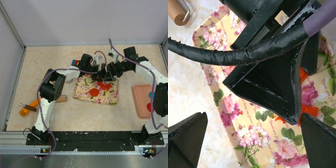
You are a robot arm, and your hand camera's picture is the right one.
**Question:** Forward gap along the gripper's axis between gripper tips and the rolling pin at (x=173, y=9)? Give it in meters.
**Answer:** approximately 0.269 meters

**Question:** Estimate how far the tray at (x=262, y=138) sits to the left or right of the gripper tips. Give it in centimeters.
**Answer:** right by 1.5 centimeters

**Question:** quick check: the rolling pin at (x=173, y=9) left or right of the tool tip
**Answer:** left

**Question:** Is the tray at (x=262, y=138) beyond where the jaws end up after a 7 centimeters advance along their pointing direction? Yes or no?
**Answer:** no

